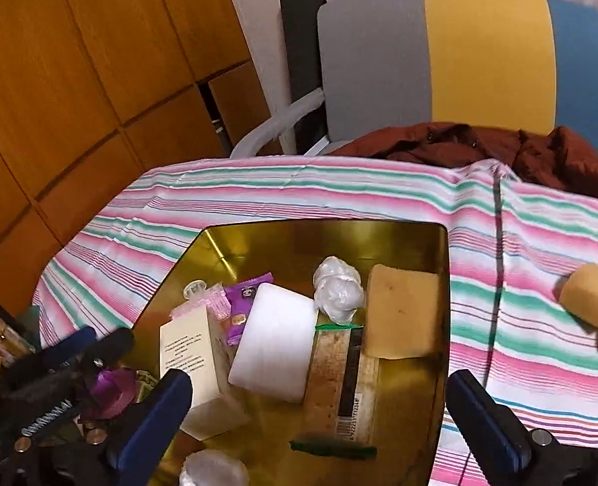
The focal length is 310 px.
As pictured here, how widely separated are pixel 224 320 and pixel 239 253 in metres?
0.105

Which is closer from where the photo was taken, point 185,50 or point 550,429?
point 550,429

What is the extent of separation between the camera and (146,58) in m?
0.872

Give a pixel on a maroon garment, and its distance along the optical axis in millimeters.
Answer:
(542, 152), 518 millimeters

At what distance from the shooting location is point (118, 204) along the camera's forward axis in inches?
28.74

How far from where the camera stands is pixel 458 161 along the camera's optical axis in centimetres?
54.8

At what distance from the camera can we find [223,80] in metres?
1.186

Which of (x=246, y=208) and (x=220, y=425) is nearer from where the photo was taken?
(x=220, y=425)

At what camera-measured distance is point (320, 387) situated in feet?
0.663

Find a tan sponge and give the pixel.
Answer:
(597, 298)

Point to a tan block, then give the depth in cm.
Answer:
[401, 313], 20.6 cm

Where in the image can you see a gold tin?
(442, 331)

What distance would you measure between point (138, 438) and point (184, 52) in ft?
4.353

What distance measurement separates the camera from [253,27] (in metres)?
1.199

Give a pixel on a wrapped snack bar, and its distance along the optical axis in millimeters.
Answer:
(344, 380), 199 millimeters

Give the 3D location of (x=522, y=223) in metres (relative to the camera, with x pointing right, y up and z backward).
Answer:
(0.258, 0.032, -0.287)

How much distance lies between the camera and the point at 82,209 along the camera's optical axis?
2.591ft

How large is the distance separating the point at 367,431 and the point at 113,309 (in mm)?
395

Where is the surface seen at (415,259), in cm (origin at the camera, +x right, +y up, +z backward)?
(11.3, -1.5, -28.2)

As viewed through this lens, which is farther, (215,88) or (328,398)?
(215,88)

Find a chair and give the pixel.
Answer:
(483,58)

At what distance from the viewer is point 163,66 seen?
943 mm

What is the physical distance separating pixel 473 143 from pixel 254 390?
2.041 feet
